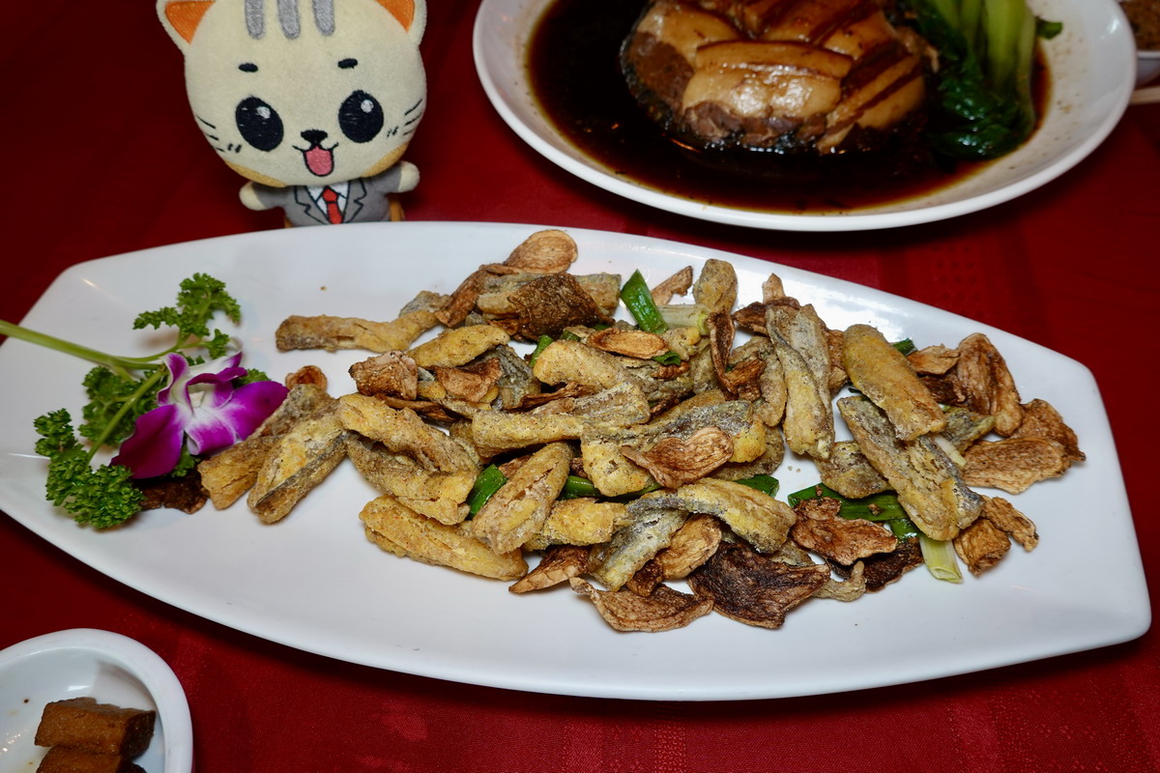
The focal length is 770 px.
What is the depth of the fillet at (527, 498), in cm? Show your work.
Opposite edges: (571, 448), (481, 541)
True size: about 4.5 cm
Size in the image = sqrt((571 - 481)^2 + (541 - 448)^2) = 129 px
Depth = focal length * true size / size in the image = 770 * 4.5 / 129 = 26.9 cm
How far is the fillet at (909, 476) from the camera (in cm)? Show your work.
Opposite edges: (845, 397), (954, 538)
True size: about 6.1 cm
Size in the image = sqrt((954 - 845)^2 + (538 - 397)^2) = 178 px
Depth = focal length * true size / size in the image = 770 * 6.1 / 178 = 26.4 cm
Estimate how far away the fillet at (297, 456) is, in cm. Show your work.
Opposite edges: (250, 509), (341, 422)
True size: about 4.8 cm
Size in the image = sqrt((341 - 250)^2 + (509 - 422)^2) = 126 px
Depth = focal length * true size / size in the image = 770 * 4.8 / 126 = 29.3 cm
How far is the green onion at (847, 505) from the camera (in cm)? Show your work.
Opposite edges: (787, 497), (903, 509)
True size: about 4.0 cm
Size in the image = sqrt((903 - 787)^2 + (509 - 497)^2) = 117 px
Depth = focal length * true size / size in the image = 770 * 4.0 / 117 = 26.3 cm
